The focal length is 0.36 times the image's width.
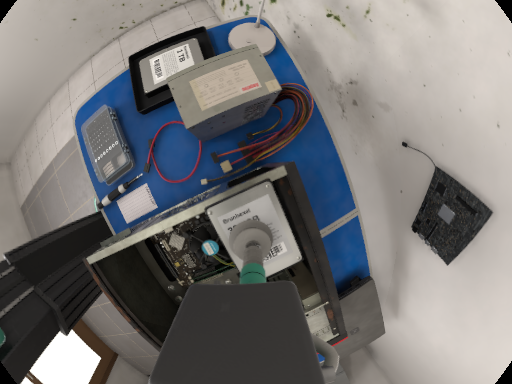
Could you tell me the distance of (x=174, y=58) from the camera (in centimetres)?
30.2

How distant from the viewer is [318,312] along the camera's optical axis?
27.5cm

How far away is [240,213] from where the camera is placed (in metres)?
0.175

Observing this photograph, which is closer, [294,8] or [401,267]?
[294,8]

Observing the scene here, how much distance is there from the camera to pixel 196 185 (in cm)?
37.6

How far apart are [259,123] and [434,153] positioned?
0.381 meters

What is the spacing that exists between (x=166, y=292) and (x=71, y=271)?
29.7 cm

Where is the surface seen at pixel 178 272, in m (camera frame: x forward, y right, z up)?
(0.374, -0.179, -0.186)

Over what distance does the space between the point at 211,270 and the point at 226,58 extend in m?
0.386

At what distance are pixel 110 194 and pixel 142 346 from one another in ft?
6.514

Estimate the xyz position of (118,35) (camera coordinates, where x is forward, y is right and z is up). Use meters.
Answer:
(0.771, -1.071, 1.219)

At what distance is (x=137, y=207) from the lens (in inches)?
14.27

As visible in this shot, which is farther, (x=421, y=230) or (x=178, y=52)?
(x=421, y=230)

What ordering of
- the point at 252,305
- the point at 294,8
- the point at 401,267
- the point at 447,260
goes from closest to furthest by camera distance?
the point at 252,305 → the point at 447,260 → the point at 294,8 → the point at 401,267

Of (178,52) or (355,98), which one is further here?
(355,98)

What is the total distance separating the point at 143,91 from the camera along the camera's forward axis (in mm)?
326

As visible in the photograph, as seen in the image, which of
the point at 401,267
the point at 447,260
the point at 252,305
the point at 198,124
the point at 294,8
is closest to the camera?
the point at 252,305

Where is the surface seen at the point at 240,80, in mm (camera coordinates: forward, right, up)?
(218, -21, 151)

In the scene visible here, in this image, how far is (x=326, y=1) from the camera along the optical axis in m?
0.247

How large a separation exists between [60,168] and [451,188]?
2064 mm

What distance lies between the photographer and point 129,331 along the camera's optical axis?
3.708 feet

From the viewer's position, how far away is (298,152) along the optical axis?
0.396 m

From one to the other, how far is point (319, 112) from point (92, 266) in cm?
55.2
